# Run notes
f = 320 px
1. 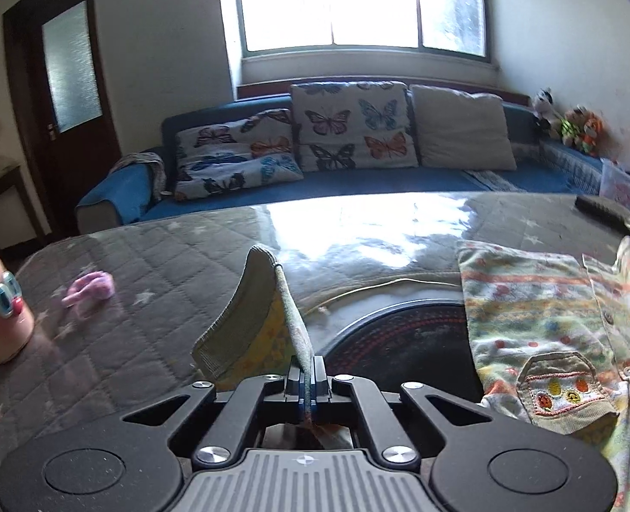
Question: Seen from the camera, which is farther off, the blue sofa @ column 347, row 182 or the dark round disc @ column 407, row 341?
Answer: blue sofa

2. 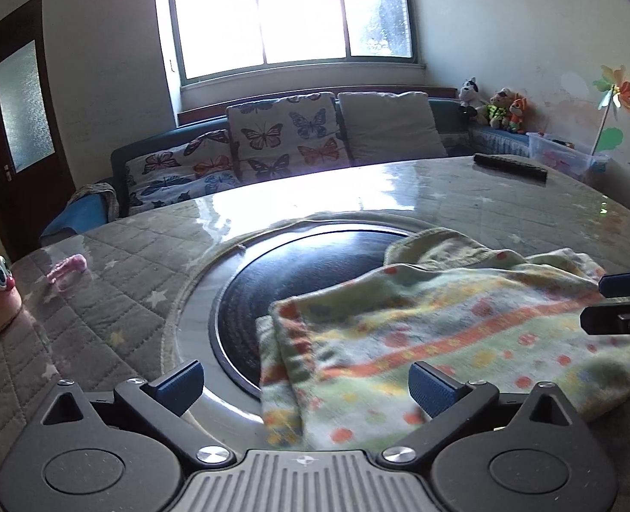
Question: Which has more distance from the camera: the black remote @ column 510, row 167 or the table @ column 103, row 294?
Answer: black remote

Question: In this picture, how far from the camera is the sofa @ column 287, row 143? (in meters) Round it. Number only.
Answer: 1.6

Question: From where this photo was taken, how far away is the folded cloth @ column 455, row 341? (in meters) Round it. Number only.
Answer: 0.2

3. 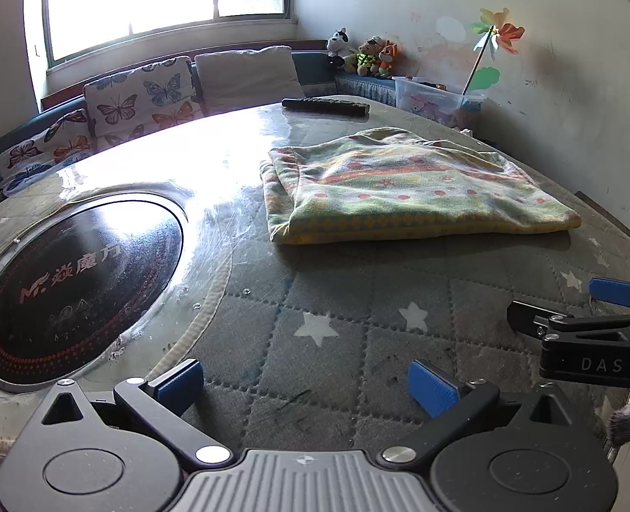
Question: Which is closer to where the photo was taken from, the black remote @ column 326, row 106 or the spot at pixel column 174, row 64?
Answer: black remote @ column 326, row 106

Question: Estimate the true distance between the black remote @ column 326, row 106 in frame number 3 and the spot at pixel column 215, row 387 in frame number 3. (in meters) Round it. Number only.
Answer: 0.5

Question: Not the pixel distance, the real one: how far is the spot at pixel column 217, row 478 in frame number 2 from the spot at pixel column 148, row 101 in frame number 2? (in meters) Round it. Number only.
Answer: 2.0

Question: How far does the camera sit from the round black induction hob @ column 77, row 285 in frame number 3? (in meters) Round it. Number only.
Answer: 0.2

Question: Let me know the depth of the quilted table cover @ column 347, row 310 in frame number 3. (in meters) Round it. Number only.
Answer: 0.2

